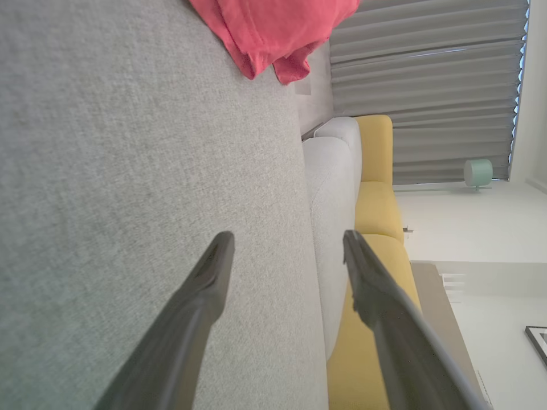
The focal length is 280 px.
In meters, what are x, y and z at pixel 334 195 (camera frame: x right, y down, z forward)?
(0.188, -0.030, 0.852)

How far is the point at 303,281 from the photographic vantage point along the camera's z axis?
336mm

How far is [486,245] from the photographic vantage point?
1967mm

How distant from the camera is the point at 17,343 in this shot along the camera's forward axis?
8.5 cm

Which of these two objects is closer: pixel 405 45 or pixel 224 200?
pixel 224 200

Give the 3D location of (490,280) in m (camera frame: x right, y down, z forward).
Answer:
(1.510, 0.524, 1.806)

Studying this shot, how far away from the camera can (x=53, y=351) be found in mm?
93

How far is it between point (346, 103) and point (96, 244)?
3771 millimetres

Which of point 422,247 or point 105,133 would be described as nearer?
point 105,133

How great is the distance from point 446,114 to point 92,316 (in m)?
3.935

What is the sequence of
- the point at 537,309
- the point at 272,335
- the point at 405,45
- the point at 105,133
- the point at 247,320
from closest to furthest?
the point at 105,133, the point at 247,320, the point at 272,335, the point at 537,309, the point at 405,45

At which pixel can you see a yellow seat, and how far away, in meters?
(377,211), 2.006 meters

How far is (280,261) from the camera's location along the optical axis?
0.264m

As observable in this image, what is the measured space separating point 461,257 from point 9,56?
7.590 feet

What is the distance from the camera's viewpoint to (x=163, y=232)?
135 mm

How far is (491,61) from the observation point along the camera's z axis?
9.590ft

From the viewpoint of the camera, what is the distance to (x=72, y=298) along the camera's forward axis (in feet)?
0.326

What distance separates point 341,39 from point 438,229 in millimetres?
2454
